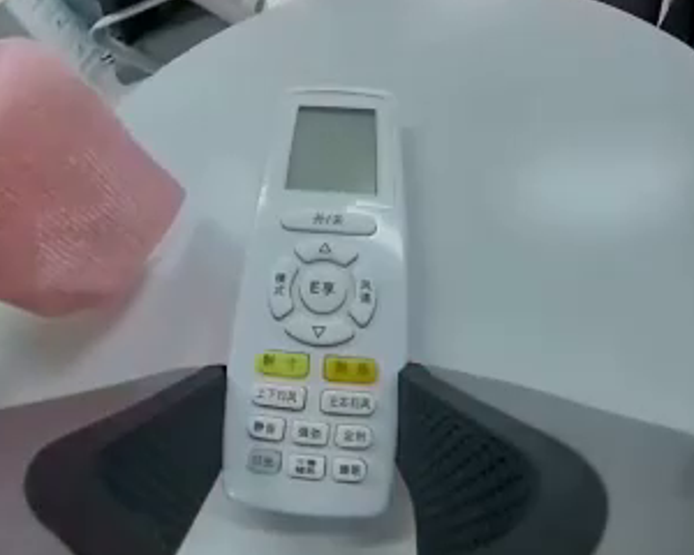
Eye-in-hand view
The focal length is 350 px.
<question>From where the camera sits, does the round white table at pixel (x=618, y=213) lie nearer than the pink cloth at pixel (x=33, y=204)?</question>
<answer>No.</answer>
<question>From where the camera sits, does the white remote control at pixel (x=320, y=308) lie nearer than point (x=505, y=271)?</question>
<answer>Yes.</answer>
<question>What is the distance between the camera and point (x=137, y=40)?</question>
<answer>0.720 m.</answer>
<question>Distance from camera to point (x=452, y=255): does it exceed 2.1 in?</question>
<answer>Yes.</answer>
